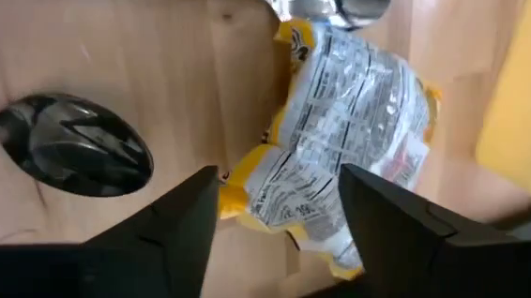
For the fingers to point straight at the small yellow snack packet at (352, 131), how much horizontal and vertical travel is needed? Answer in m. Roughly is fine.

0.03 right, then 0.01 up

Am I, at my fingertips, closer than 0.069 m to the dark spoon at (81, 154)? Yes or no?

No.

Please report the distance between the lens and the small yellow snack packet at (352, 131). Answer in m. Roughly is fine.

0.14

